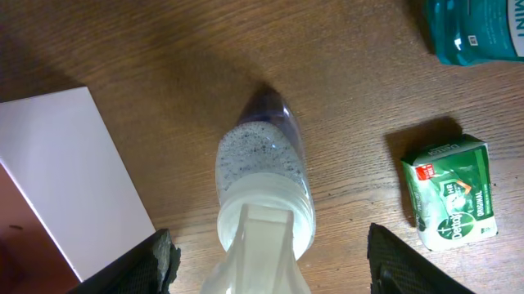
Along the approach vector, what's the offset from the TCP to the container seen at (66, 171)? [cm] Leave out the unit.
9.3
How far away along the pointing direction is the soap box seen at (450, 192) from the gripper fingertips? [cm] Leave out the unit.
9.5
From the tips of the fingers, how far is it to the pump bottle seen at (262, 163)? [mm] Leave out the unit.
38
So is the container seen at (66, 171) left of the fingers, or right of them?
left
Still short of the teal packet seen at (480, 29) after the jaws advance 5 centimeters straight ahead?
Yes.
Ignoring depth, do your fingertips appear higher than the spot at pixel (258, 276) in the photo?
Yes.
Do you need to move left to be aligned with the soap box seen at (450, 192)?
No.
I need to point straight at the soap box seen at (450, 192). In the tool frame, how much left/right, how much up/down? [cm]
right by 14.3, then down by 4.2
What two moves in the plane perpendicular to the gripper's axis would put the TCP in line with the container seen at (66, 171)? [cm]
left by 14.0, then down by 2.4
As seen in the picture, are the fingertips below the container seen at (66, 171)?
Yes.
